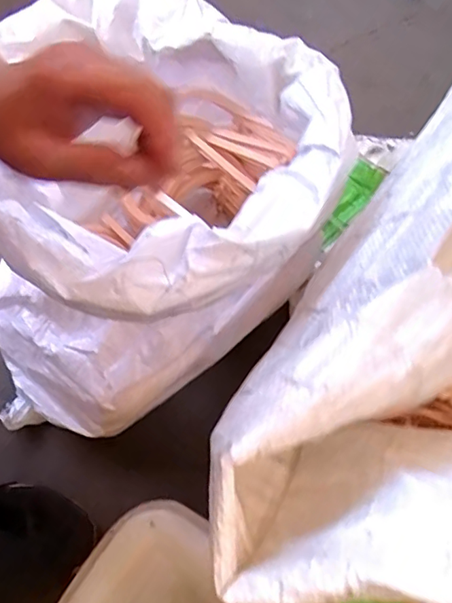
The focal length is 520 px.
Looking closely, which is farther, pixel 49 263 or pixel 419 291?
pixel 49 263

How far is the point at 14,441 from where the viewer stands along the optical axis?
0.633m

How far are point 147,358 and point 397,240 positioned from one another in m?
0.258

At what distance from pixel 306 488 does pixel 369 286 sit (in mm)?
131

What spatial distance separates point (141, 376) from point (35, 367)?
0.502 feet

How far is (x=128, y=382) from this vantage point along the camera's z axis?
0.512 metres

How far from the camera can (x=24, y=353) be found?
1.917ft

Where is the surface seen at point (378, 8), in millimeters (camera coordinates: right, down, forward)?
(268, -516, 941)

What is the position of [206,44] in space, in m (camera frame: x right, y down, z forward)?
(-0.019, -0.246, 0.504)

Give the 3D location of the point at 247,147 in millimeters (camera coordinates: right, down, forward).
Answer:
(25, -182, 621)

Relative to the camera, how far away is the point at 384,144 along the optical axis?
80.4 centimetres

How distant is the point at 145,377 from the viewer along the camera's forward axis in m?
0.502

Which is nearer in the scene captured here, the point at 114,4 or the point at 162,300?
the point at 162,300

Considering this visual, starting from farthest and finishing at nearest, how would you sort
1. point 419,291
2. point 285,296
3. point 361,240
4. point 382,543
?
point 285,296 → point 361,240 → point 419,291 → point 382,543

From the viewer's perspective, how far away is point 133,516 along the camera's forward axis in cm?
37.0

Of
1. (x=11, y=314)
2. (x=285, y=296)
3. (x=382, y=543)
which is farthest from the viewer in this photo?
(x=285, y=296)

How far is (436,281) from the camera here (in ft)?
0.933

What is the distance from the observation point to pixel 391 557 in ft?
0.688

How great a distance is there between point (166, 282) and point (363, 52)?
2.849 ft

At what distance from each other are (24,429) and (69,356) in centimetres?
15.7

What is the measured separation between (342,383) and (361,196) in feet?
1.877

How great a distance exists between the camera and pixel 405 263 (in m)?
0.308

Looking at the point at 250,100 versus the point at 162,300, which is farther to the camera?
the point at 250,100
